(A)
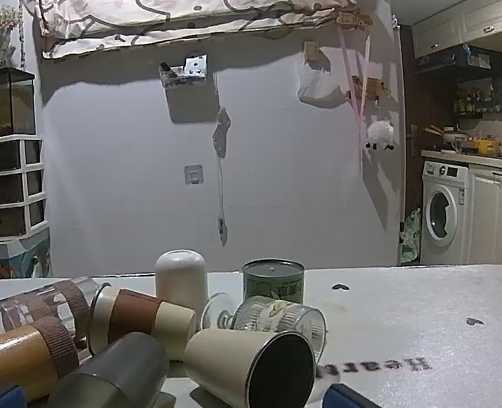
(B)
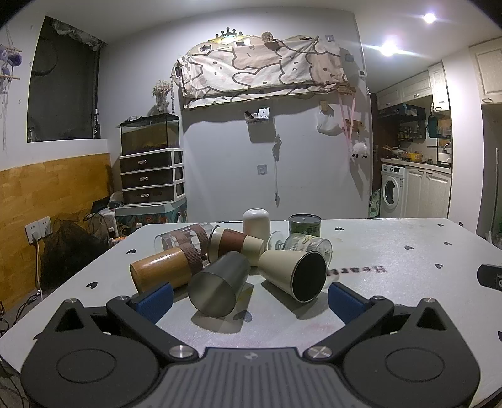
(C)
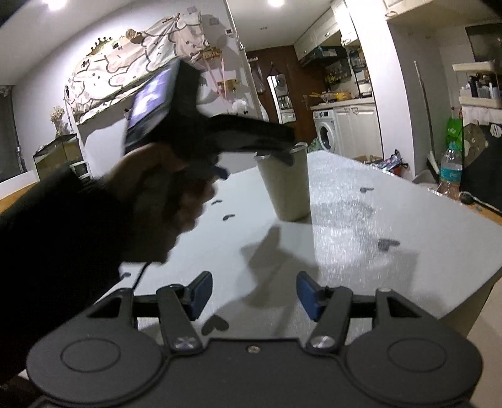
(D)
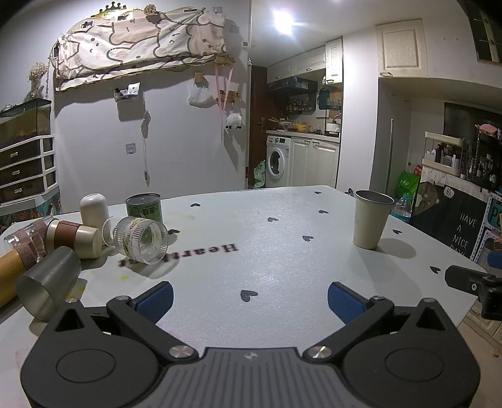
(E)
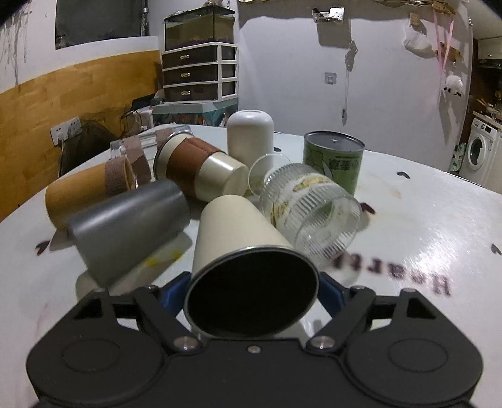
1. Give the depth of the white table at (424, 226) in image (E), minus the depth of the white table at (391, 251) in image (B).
-0.8 feet
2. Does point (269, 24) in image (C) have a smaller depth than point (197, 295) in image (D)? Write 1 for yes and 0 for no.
0
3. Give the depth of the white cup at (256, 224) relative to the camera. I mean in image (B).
1.7 feet
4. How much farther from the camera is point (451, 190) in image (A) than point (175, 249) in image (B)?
8.3 feet
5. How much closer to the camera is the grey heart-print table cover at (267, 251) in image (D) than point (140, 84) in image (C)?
2.1 feet
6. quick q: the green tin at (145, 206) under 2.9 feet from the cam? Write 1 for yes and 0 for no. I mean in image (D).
1
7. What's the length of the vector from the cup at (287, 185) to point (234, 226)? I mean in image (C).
0.4 feet
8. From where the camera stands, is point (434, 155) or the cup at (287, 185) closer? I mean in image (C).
the cup at (287, 185)
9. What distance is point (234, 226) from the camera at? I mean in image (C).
1.3 feet
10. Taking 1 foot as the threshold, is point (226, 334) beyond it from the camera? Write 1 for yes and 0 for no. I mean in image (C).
0
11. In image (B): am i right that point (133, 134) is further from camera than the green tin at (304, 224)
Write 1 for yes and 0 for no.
1
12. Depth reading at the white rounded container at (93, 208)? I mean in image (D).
1.2 feet
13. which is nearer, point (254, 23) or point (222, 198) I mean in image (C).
point (222, 198)
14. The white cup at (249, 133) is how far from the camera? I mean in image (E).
0.9 feet
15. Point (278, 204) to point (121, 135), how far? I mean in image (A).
1.7 feet
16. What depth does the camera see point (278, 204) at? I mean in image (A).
4.5 feet
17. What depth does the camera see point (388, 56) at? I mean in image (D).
3.8 feet
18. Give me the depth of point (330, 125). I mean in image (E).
3.3 feet
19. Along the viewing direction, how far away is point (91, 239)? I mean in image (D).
1.1 feet
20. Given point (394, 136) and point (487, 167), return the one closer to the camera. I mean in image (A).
point (394, 136)
